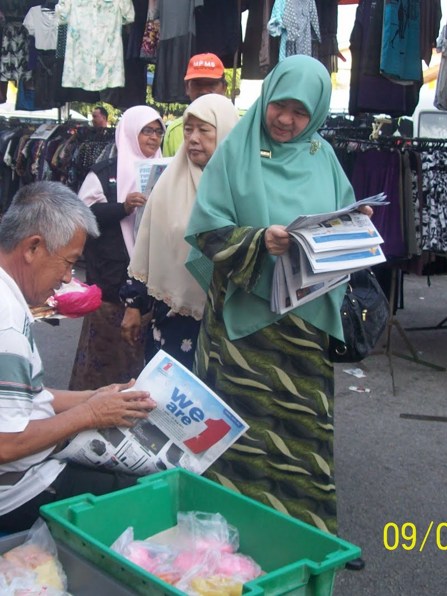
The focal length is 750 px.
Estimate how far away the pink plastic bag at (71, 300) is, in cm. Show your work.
Endpoints: (64, 316), (95, 284)
Actual size ≈ 18.9 cm
Size in pixels = √((95 - 64)² + (316 - 284)²) = 45 px
Depth = focal length × actual size / size in pixels = 750 × 18.9 / 45 = 315.0 cm
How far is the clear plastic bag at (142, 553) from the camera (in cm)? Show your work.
Endpoints: (116, 539), (166, 569)
Actual size ≈ 12.5 cm
Size in pixels = √((166 - 116)² + (569 - 539)²) = 58 px
Depth = focal length × actual size / size in pixels = 750 × 12.5 / 58 = 161.6 cm
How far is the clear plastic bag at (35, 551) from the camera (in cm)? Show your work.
Endpoints: (18, 546), (65, 591)
Actual size ≈ 14.1 cm
Size in pixels = √((65 - 18)² + (591 - 546)²) = 65 px
Depth = focal length × actual size / size in pixels = 750 × 14.1 / 65 = 162.7 cm
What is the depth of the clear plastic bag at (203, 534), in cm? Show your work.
Endpoints: (175, 527), (239, 536)
Actual size ≈ 14.7 cm
Size in pixels = √((239 - 175)² + (536 - 527)²) = 65 px
Depth = focal length × actual size / size in pixels = 750 × 14.7 / 65 = 169.6 cm
